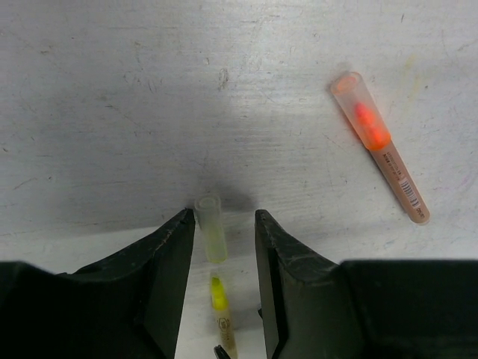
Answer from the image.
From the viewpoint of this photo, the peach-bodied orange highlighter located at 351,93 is 12.3cm away.
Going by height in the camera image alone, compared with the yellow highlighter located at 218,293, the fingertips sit higher.
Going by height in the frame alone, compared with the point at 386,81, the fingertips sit lower.
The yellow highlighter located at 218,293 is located 6.8cm from the end effector's fingertips.
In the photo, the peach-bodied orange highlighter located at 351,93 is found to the right of the gripper.
